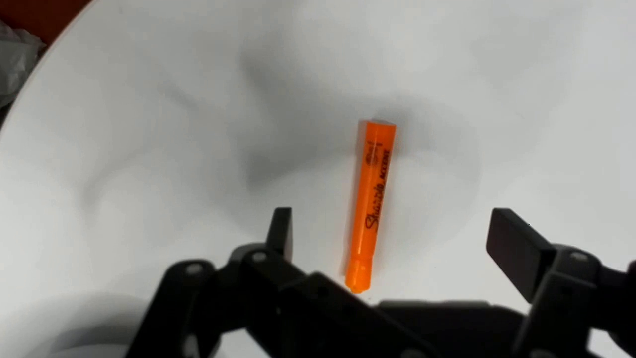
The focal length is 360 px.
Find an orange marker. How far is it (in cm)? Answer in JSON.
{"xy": [380, 130], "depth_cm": 21.2}
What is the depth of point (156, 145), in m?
0.223
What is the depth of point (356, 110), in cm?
22.6
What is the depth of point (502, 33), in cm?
21.9
